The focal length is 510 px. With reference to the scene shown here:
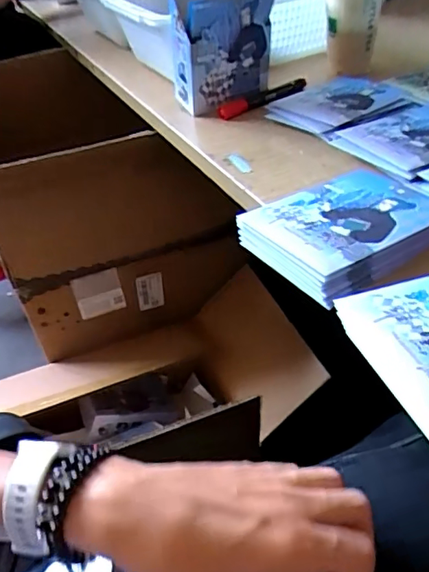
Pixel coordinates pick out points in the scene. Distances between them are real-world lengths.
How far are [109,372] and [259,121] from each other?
17.84 inches

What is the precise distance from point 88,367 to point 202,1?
23.06 inches

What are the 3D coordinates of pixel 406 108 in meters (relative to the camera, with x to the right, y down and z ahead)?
(0.219, -0.203, 0.575)

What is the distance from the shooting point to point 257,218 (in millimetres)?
420

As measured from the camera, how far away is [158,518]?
25.9 cm

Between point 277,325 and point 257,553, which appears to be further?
point 277,325

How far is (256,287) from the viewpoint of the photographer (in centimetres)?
89.5

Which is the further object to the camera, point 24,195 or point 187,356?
point 187,356

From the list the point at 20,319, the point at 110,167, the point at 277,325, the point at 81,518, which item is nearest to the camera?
the point at 81,518

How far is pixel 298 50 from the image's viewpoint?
2.370 feet

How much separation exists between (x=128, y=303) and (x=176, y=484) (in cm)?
64.2

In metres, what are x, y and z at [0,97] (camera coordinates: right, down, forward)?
(-0.443, -0.390, 1.060)

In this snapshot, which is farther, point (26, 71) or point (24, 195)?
point (26, 71)

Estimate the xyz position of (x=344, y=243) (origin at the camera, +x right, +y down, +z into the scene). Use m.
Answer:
(0.096, -0.031, 0.374)

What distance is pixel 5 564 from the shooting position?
525 millimetres

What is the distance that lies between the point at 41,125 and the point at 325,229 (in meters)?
0.90

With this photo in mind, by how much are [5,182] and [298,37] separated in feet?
1.49

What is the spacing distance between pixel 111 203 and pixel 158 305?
0.23 meters

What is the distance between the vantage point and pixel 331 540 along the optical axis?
0.27 meters

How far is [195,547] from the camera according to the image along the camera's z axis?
257 millimetres

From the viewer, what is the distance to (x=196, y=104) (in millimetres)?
638

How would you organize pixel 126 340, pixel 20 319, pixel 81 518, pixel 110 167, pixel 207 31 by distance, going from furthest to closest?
pixel 20 319 → pixel 126 340 → pixel 110 167 → pixel 207 31 → pixel 81 518

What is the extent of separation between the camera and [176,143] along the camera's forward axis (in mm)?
651
